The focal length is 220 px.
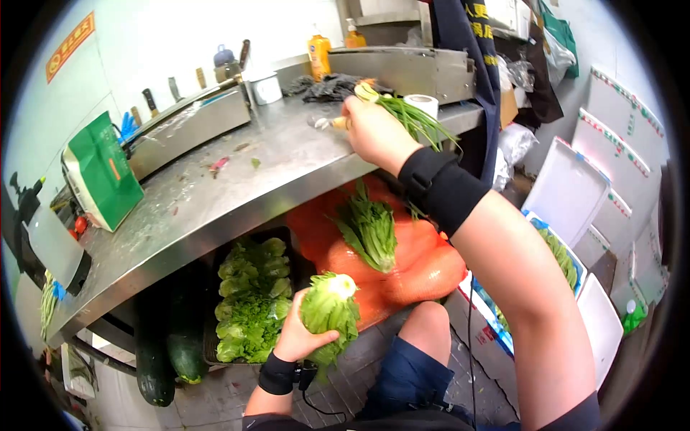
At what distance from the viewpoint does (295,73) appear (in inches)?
28.36

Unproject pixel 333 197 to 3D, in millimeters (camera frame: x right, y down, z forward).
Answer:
(-16, -61, 724)

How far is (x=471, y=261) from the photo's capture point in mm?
187

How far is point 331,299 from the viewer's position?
31.8 cm

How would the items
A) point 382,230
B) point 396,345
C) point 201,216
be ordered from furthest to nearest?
point 382,230 > point 396,345 > point 201,216

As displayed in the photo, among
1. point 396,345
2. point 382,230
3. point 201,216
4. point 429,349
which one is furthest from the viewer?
point 382,230

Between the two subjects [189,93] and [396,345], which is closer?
[396,345]

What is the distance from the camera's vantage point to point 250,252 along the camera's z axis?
2.823 ft

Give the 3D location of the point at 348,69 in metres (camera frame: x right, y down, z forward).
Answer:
(0.034, -0.479, 0.611)

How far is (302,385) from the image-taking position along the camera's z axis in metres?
0.344

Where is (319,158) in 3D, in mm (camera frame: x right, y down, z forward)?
(-29, -88, 333)

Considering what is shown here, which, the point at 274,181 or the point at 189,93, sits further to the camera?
the point at 189,93

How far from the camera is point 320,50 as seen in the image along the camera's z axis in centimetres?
67.1

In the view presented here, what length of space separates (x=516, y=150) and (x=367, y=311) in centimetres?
98.9

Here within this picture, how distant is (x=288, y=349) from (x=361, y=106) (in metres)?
0.403

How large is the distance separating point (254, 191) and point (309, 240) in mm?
521

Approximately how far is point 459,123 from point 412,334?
498mm

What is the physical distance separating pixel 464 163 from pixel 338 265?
53.1cm

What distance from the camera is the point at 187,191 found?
1.150ft

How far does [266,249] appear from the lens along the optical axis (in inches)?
35.46

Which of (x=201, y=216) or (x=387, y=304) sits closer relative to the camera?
(x=201, y=216)

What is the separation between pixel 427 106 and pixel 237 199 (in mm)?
381

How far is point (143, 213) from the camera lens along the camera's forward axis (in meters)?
0.340
